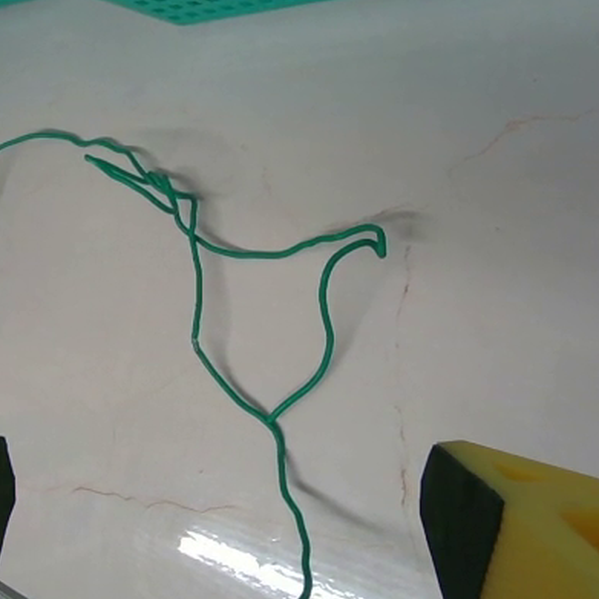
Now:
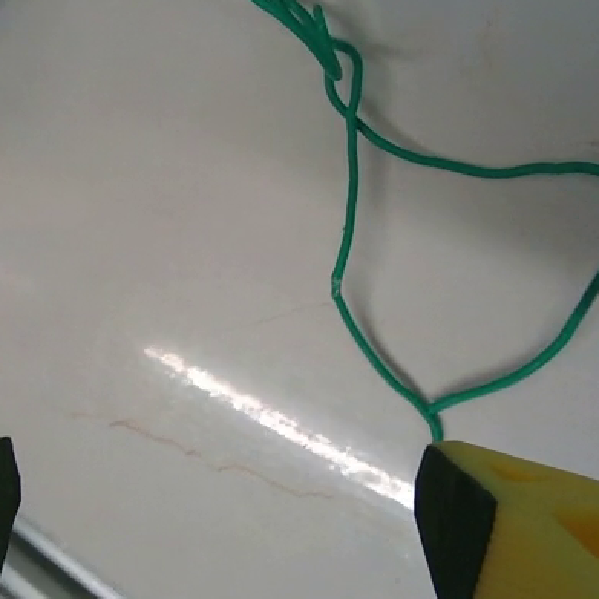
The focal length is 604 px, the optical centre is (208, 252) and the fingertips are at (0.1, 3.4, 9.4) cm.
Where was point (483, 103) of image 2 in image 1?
[268, 214]
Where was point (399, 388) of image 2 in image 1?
[248, 409]
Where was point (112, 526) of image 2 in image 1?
[78, 577]
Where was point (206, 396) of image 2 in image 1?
[133, 450]
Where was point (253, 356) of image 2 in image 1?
[159, 411]
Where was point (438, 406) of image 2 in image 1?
[274, 415]
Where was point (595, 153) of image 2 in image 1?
[331, 230]
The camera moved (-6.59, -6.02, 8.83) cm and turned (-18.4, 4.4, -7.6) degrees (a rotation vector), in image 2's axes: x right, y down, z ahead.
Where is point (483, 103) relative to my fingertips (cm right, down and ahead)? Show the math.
In image 1: (268, 214)
Lens distortion: small
Corrected for the turn = (268, 214) rotated by (18.4, -4.4, 7.6) degrees = (242, 15)
Disparity in x = 242 - 483 = -241 px
Pixels from centre = 242 - 208 = 34 px
Depth = (focal length * move right - pixels from centre * move ahead) / disparity = (604 * (-6.59) - 34 * 8.83) / (-241) = (-3980.36 - 300.22) / (-241) = -4280.58 / (-241) = 17.8 cm
Right of the camera = (x - centre x) * depth / focal length = (483 - 208) * 17.8 / 604 = 8.1 cm
Down from the camera = (y - centre y) * depth / focal length = (103 - 252) * 17.8 / 604 = -4.4 cm
From the fingertips = (right, down, depth) - fingertips = (8.1, -4.4, 17.8) - (0.1, 3.4, 9.4) = (8.0, -7.8, 8.4) cm
Is that point where the fingertips would close? no
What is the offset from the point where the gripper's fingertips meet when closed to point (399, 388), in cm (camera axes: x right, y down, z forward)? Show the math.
In image 1: (248, 409)
Lens distortion: small
Corrected for the turn = (248, 409) rotated by (18.4, -4.4, 7.6) degrees = (193, 213)
Disparity in x = 193 - 399 = -206 px
Pixels from centre = 193 - 208 = -15 px
Depth = (focal length * move right - pixels from centre * move ahead) / disparity = (604 * (-6.59) - (-15) * 8.83) / (-206) = (-3980.36 - (-132.45)) / (-206) = -3847.91 / (-206) = 18.7 cm
Right of the camera = (x - centre x) * depth / focal length = (399 - 208) * 18.7 / 604 = 5.9 cm
Down from the camera = (y - centre y) * depth / focal length = (388 - 252) * 18.7 / 604 = 4.2 cm
From the fingertips = (right, down, depth) - fingertips = (5.9, 4.2, 18.7) - (0.1, 3.4, 9.4) = (5.8, 0.8, 9.3) cm
Is that point where the fingertips would close? no
